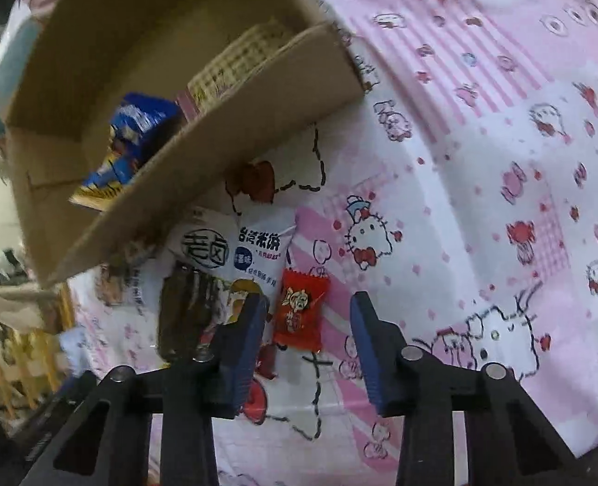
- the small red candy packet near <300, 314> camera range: 15.0 cm
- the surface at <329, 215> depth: 15.5 cm
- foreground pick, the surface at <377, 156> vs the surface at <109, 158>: The surface at <377, 156>
